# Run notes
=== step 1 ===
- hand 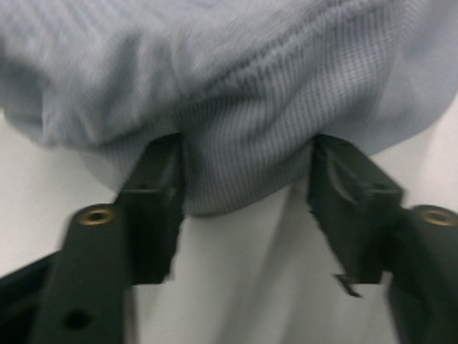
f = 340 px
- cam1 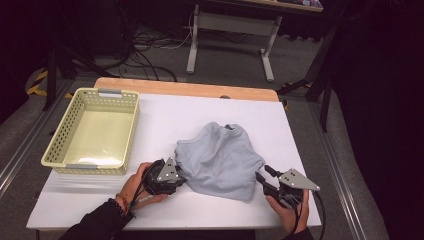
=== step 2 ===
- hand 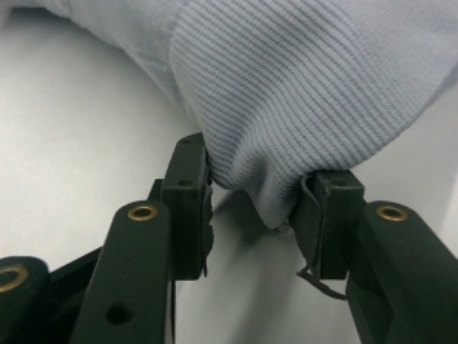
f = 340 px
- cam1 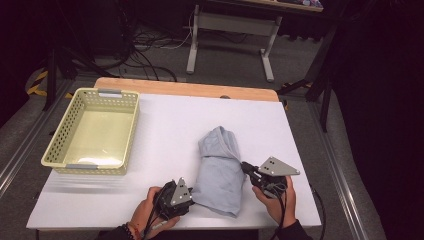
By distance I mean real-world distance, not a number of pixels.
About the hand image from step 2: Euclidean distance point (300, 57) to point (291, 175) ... 0.03 m.
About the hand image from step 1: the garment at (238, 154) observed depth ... 0.10 m.
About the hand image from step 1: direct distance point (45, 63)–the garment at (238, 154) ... 0.06 m.
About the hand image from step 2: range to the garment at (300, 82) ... 0.08 m.
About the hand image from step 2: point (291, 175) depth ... 0.08 m.
